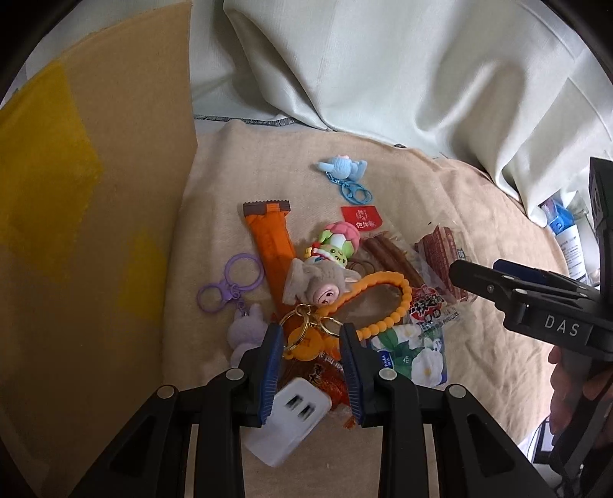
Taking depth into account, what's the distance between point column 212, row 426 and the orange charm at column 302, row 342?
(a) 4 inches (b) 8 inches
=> a
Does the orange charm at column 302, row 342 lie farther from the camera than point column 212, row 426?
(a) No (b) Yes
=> b
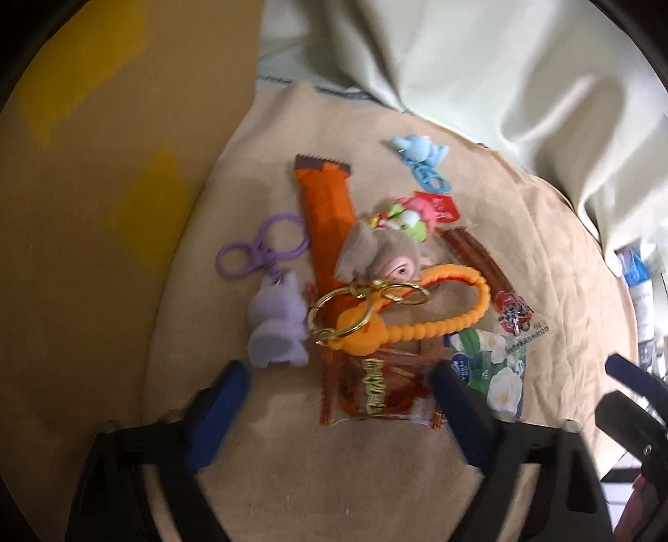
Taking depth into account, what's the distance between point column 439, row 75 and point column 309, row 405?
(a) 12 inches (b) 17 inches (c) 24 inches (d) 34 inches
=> a
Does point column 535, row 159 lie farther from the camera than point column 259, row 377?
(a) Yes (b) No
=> a
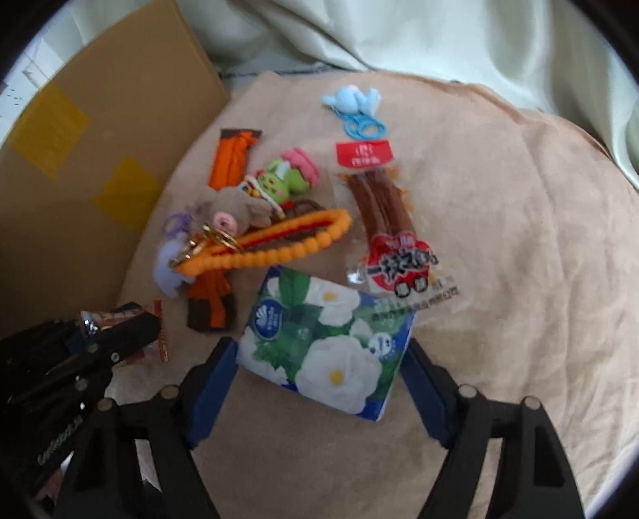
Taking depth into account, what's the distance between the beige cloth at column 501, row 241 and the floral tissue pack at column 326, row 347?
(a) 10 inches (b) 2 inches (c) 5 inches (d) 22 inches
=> c
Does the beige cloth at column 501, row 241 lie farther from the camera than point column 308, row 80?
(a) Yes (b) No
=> b
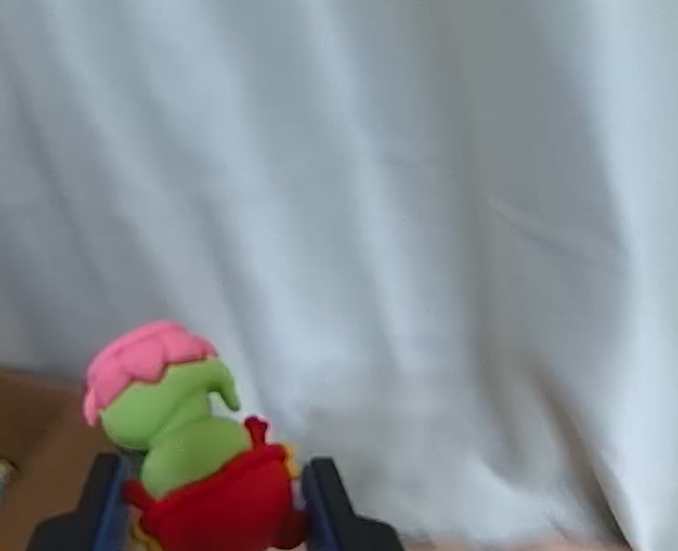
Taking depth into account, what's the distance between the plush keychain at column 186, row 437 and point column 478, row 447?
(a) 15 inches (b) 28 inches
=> a
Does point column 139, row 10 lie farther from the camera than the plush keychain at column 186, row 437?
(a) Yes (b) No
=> a
